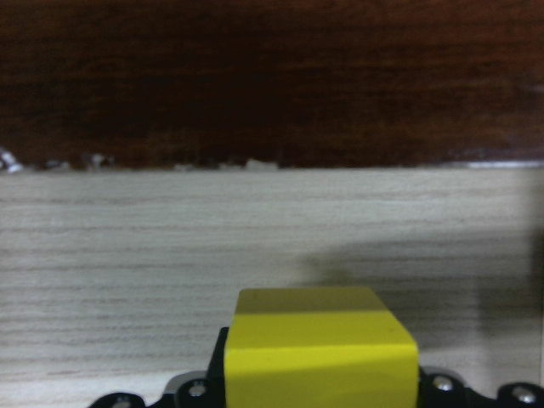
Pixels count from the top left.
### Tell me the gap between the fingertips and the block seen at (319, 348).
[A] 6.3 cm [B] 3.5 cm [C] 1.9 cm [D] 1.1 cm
[A]

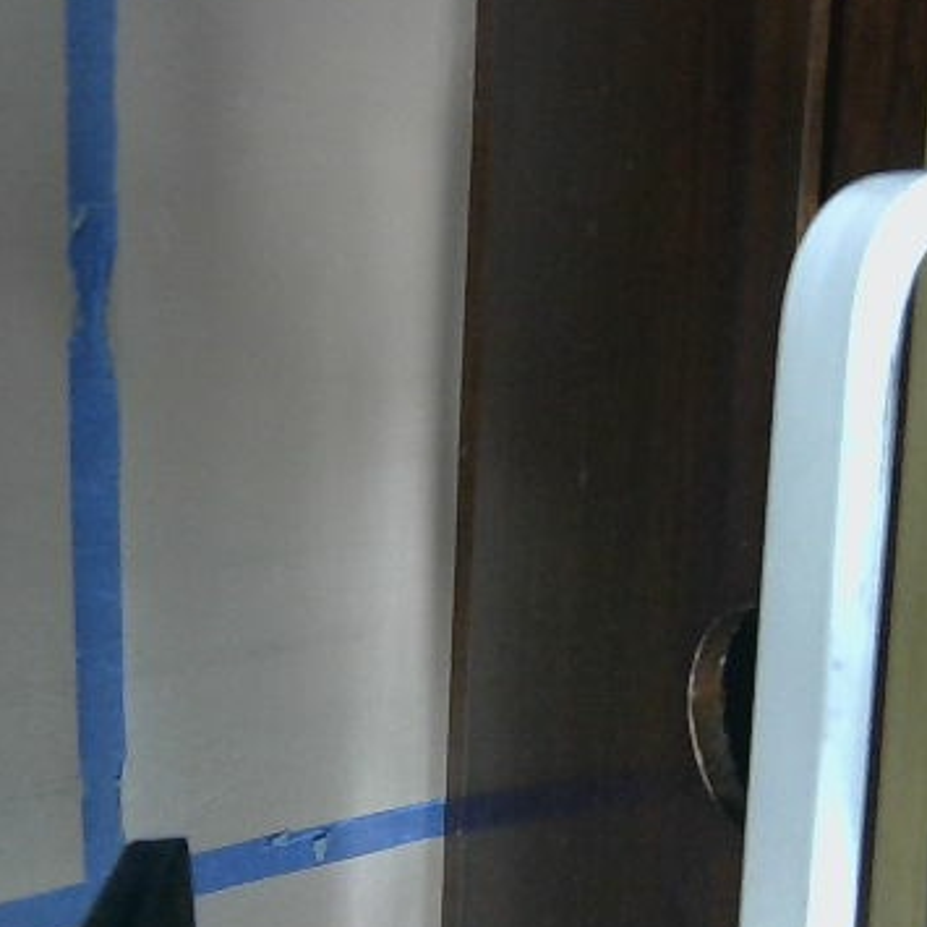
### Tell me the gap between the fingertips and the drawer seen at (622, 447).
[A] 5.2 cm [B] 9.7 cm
[B]

